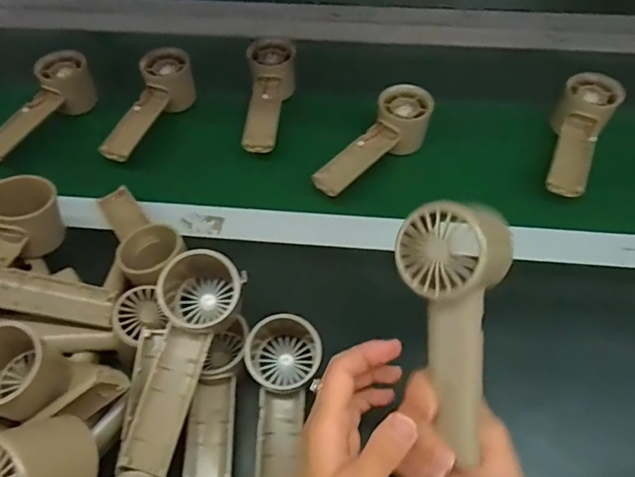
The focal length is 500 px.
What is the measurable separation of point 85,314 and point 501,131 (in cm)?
58.1

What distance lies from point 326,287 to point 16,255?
29.7 centimetres

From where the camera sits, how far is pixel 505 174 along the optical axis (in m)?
0.725

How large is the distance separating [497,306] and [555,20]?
0.510 meters

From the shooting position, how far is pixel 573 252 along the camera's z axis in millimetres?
500

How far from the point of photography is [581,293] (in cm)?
48.9

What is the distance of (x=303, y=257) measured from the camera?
1.763 feet

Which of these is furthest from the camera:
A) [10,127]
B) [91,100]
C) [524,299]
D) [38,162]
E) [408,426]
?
[38,162]

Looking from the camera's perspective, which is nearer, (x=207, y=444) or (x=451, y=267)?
(x=451, y=267)

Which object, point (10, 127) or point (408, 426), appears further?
point (10, 127)

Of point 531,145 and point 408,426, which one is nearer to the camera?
point 408,426

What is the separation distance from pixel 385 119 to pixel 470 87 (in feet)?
0.694

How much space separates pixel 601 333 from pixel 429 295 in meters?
0.270

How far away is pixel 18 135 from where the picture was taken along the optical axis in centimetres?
55.9

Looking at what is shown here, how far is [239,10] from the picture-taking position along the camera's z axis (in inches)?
29.36

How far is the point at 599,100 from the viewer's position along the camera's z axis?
0.570 meters

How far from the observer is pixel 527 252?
0.502m

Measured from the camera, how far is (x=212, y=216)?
1.754 feet

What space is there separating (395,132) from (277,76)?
0.160m

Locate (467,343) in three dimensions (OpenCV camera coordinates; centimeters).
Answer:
(9.0, 6.3, 30.5)

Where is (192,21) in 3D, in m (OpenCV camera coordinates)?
(-0.184, -0.319, 0.740)

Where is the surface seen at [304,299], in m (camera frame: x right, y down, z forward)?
(-0.014, 0.067, 0.547)

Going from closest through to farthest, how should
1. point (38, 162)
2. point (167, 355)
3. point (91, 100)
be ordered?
point (167, 355), point (91, 100), point (38, 162)
